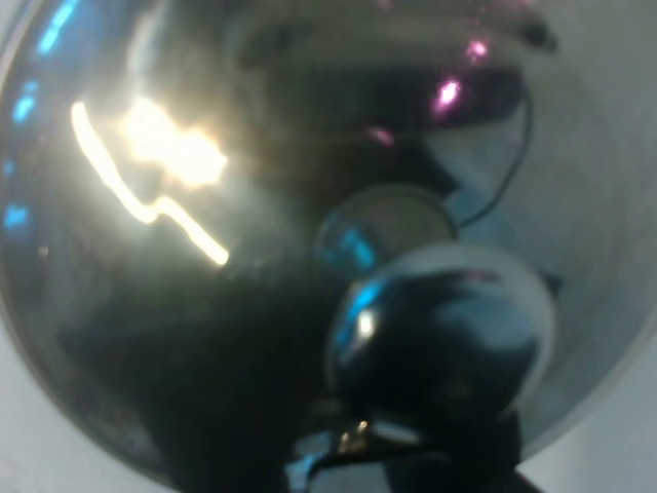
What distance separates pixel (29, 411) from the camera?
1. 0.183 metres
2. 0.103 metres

1

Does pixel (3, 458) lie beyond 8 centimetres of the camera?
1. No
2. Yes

2

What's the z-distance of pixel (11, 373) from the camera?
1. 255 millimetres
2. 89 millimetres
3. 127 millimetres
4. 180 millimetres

4

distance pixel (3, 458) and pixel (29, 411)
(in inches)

0.7 inches

